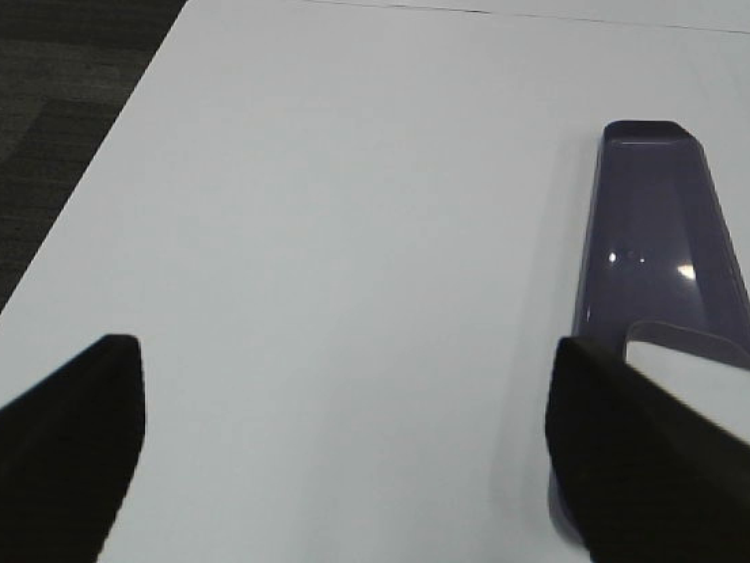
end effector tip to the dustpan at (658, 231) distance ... 0.396 m.
